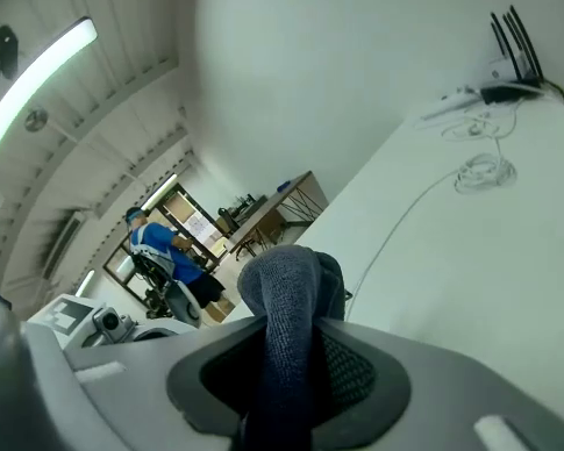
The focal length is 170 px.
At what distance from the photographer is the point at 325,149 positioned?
114.5 cm

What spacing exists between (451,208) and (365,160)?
91.4 cm

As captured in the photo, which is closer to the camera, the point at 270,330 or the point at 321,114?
the point at 270,330

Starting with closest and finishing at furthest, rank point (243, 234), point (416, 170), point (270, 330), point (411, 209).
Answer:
point (270, 330) < point (411, 209) < point (416, 170) < point (243, 234)

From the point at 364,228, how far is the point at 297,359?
11.10 inches

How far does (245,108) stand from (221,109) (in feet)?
1.535

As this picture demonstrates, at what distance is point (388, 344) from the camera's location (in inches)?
2.29

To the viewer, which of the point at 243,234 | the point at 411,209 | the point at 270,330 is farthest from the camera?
the point at 243,234

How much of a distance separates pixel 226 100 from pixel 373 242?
1.851 m

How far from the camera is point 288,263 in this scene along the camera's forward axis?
0.102m

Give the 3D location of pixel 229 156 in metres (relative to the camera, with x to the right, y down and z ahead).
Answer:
(-0.762, -1.000, 2.424)

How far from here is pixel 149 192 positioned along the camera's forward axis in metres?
3.775

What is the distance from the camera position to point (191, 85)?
64.31 inches

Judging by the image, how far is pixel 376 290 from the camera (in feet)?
0.635

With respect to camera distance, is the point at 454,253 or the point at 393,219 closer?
the point at 454,253

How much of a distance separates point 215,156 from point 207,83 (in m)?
1.483

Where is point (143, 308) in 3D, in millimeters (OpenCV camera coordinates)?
(-3420, 1988, 3465)

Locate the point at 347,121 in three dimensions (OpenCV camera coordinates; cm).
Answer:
(35.4, -58.4, 86.1)

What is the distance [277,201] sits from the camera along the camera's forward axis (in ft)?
4.751

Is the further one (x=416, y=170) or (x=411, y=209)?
(x=416, y=170)

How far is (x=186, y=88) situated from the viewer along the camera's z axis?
175.4 centimetres

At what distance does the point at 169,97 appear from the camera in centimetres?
195.2

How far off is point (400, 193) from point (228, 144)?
231.1 centimetres
